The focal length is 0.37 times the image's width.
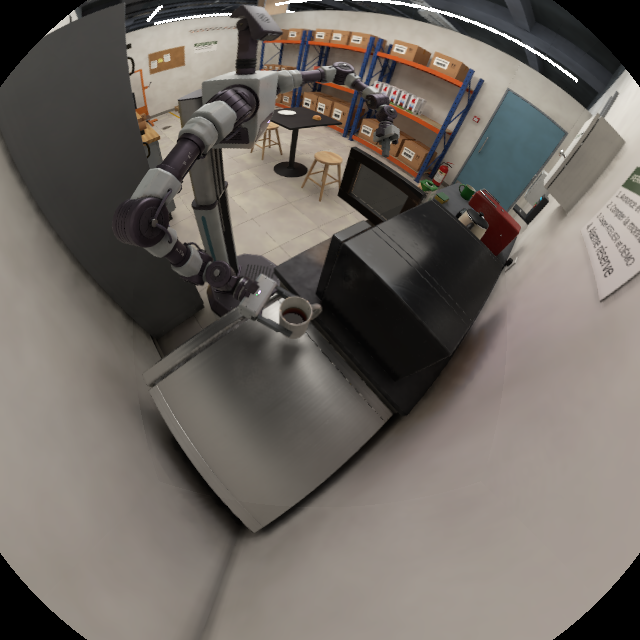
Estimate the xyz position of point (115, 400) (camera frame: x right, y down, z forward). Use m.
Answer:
(-0.609, 0.240, 0.497)

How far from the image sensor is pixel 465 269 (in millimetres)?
537

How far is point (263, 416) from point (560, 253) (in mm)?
998

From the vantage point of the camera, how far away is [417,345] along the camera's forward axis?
48.3 centimetres

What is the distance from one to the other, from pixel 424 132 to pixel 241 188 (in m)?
3.079

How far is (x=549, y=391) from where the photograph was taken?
0.204 meters

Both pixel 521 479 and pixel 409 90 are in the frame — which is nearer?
pixel 521 479

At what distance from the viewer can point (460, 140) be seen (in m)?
2.446

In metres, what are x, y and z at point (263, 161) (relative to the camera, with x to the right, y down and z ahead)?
(-0.735, -2.061, 2.571)

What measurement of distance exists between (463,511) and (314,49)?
20.916 ft

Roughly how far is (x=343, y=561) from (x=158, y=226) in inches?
24.77

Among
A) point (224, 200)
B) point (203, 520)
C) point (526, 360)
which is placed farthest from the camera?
point (224, 200)

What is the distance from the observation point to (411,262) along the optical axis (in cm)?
50.3

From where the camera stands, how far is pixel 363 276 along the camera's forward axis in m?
0.499

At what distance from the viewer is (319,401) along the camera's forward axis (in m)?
0.650

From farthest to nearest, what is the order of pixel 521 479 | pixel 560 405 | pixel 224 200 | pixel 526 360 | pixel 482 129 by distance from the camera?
1. pixel 482 129
2. pixel 224 200
3. pixel 526 360
4. pixel 560 405
5. pixel 521 479

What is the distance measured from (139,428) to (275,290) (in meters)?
0.611

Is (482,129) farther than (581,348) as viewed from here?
Yes

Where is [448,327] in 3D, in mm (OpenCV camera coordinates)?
(265, 15, 444)

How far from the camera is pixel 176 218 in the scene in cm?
193.5

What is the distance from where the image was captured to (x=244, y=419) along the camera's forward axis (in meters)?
0.591

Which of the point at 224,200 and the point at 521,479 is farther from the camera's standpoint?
the point at 224,200

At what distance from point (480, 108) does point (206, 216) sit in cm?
387.2
